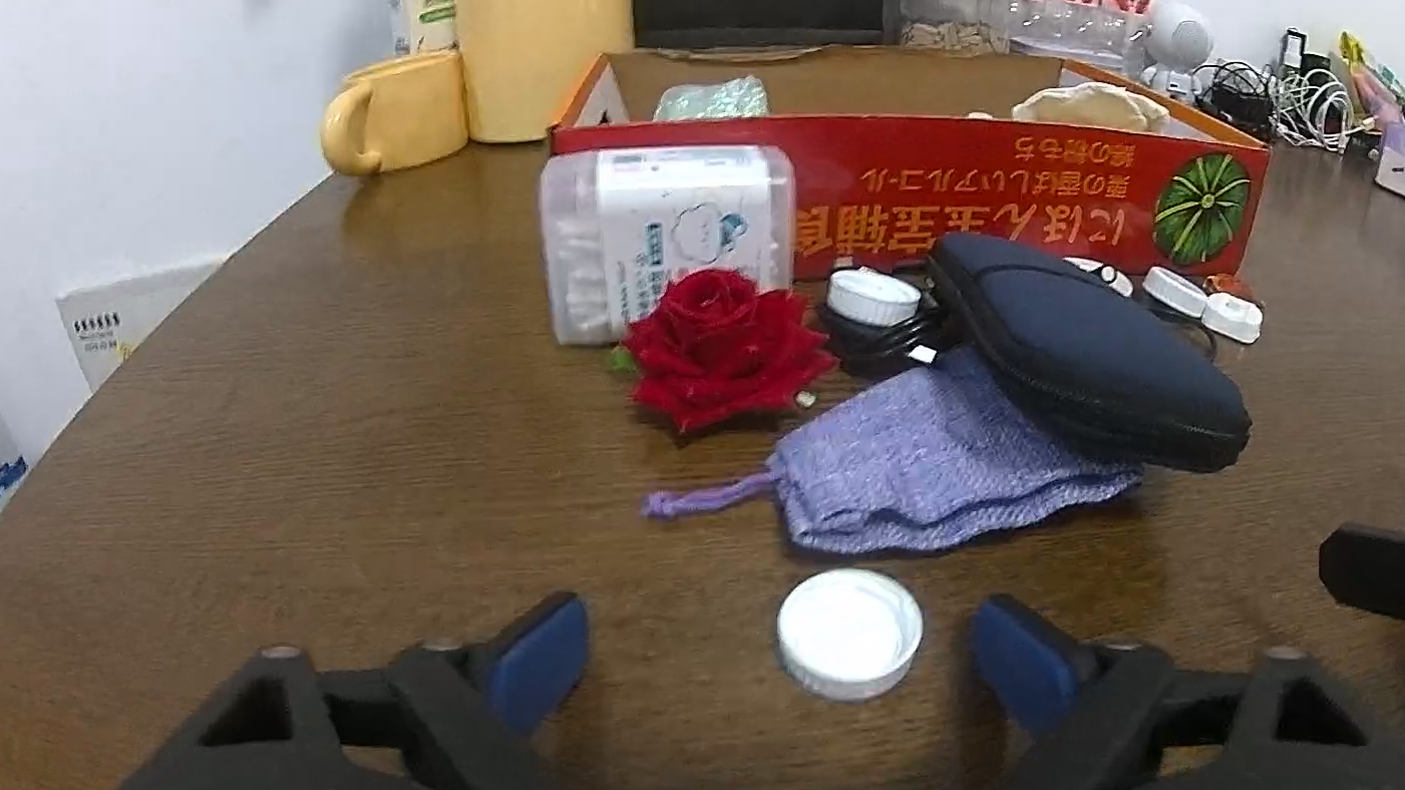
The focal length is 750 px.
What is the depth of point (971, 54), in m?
0.461
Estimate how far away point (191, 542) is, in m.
0.176
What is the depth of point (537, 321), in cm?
28.1
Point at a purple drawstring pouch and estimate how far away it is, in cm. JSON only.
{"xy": [932, 464], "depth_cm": 18.3}
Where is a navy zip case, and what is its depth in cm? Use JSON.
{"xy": [1080, 353], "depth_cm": 16.6}
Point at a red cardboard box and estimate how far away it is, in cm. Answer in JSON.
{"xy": [991, 201], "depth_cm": 29.0}
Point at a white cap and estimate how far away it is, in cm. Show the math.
Pixel: (848, 648)
Edge pixels: (778, 611), (915, 656)
Apparent span = √((915 − 778)² + (656 − 611)²) = 144 px
Actual span ≈ 3.0 cm
Depth = focal length × actual span / apparent span = 750 × 3.0 / 144 = 15.6 cm
